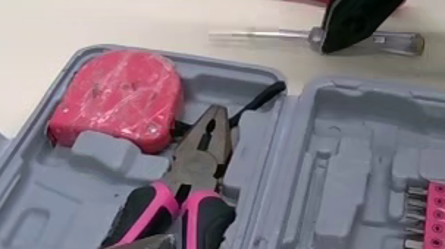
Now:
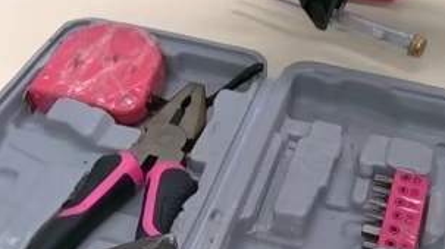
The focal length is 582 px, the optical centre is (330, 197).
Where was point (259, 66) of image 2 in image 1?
[280, 85]
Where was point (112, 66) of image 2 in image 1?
[132, 94]
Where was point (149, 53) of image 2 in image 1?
[167, 78]
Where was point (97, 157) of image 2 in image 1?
[130, 190]
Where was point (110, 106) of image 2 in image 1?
[135, 136]
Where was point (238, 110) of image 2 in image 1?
[265, 131]
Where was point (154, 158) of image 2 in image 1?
[188, 187]
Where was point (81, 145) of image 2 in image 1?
[110, 179]
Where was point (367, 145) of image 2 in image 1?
[397, 158]
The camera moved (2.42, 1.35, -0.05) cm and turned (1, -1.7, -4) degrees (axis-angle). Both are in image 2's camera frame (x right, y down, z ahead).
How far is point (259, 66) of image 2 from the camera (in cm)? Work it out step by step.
Same point in image 1: (280, 85)
Lens distortion: small
Without the rotation = (280, 85) rotated by (-1, 1.7, 4) degrees = (305, 93)
Shift in x = 305 - 259 = 46 px
Pixels from centre = 305 - 330 = -25 px
Depth = (focal length * move right - pixels from centre * move ahead) / shift = (582 * 2.42 - (-25) * (-0.05)) / 46 = (1408.44 - 1.25) / 46 = 1407.19 / 46 = 30.6 cm
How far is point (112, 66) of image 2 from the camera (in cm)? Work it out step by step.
Same point in image 1: (132, 94)
Lens distortion: small
Without the rotation = (132, 94) rotated by (-1, 1.7, 4) degrees = (159, 93)
Shift in x = 159 - 112 = 47 px
Pixels from centre = 159 - 330 = -171 px
Depth = (focal length * move right - pixels from centre * move ahead) / shift = (582 * 2.42 - (-171) * (-0.05)) / 47 = (1408.44 - 8.55) / 47 = 1399.89 / 47 = 29.8 cm
